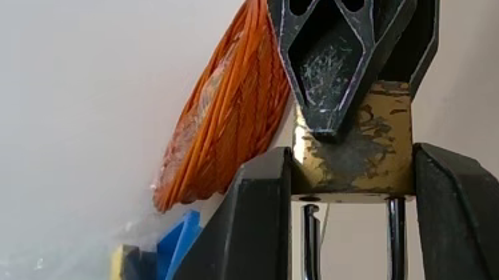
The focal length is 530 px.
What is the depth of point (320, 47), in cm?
10.1
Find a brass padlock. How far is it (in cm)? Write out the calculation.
Location: (350, 166)
Edges: (295, 144), (411, 141)
Size in pixels = √((411 − 295)² + (144 − 141)²) = 116 px
Actual size ≈ 2.1 cm
Depth = focal length × actual size ÷ size in pixels = 530 × 2.1 ÷ 116 = 9.6 cm
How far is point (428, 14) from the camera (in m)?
0.12
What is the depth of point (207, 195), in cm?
55.5
